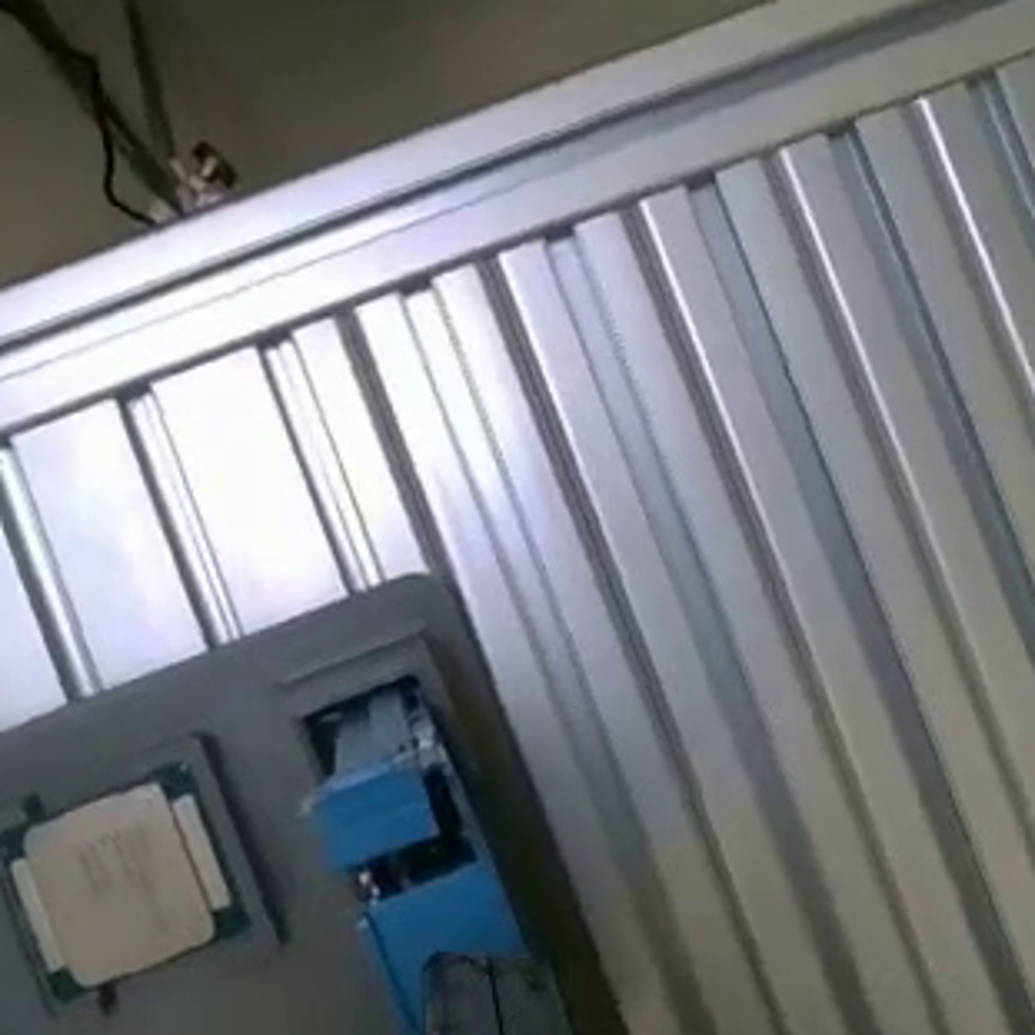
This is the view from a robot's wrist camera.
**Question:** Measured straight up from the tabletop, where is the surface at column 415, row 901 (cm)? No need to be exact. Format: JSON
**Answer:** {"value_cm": 16}

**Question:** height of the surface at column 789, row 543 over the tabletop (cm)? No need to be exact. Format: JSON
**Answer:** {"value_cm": 0}

